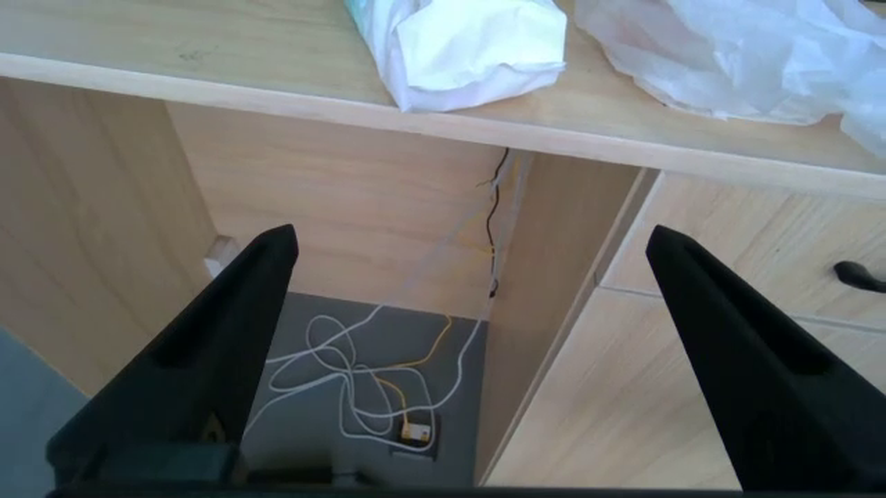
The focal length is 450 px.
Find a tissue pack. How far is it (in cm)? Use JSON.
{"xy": [457, 50], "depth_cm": 26.7}
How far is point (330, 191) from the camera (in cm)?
95.0
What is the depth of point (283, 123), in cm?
85.0
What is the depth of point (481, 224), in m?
0.954
